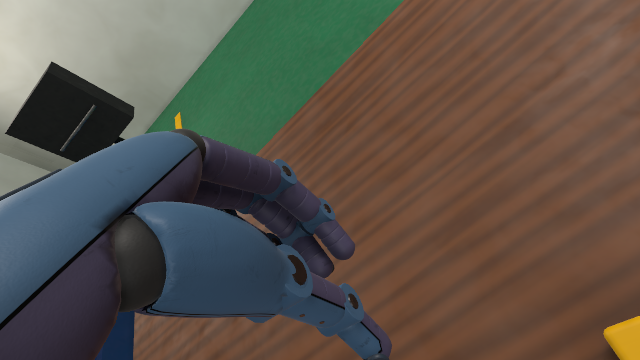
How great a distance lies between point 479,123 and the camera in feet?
1.07

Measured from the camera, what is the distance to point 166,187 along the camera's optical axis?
3.89 inches

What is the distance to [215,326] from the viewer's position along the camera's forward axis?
444 mm

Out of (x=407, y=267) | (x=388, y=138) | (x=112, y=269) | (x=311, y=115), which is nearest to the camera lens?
(x=112, y=269)

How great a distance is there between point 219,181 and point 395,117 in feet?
0.94

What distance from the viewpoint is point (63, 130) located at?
1.88 m

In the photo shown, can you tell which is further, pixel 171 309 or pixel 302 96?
pixel 302 96

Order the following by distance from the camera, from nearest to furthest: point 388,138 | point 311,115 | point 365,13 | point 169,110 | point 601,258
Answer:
1. point 601,258
2. point 388,138
3. point 311,115
4. point 365,13
5. point 169,110

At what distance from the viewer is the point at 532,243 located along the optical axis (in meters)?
0.26

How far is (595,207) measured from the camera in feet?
0.80

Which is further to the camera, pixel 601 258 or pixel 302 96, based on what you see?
pixel 302 96

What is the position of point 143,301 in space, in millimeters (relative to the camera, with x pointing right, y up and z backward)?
(-40, -27, -81)

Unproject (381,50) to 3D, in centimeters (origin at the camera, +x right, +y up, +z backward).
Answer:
(7.9, 16.5, -45.8)

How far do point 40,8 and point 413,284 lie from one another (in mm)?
3720

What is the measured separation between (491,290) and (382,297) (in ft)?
0.30

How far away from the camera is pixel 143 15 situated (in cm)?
311.1

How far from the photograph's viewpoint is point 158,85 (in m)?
3.53

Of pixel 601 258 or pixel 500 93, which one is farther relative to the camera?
pixel 500 93

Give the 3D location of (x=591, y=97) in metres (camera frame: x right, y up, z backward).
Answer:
(0.206, 0.063, -0.273)

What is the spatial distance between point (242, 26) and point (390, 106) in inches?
126.46

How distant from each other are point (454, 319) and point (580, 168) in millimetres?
143

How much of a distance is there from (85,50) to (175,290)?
12.571 ft

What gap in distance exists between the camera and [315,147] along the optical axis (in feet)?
1.52
